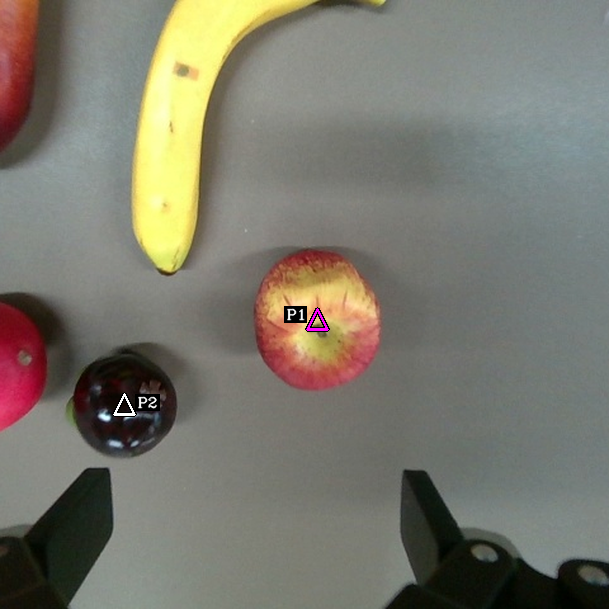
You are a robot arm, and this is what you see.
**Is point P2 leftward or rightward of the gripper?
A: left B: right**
A

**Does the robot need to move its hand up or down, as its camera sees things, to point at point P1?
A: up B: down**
A

